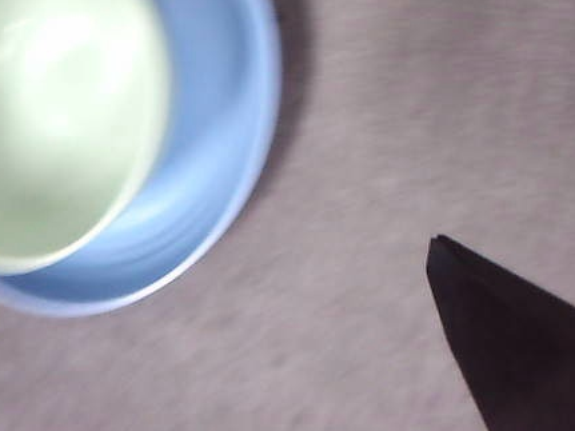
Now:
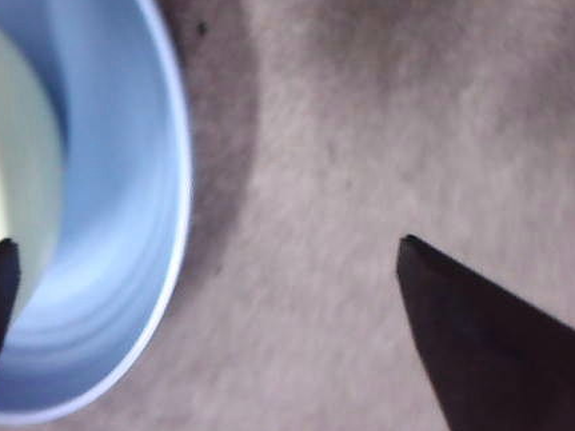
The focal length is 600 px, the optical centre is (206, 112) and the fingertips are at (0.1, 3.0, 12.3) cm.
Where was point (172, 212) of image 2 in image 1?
[245, 150]
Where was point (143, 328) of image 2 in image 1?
[203, 241]
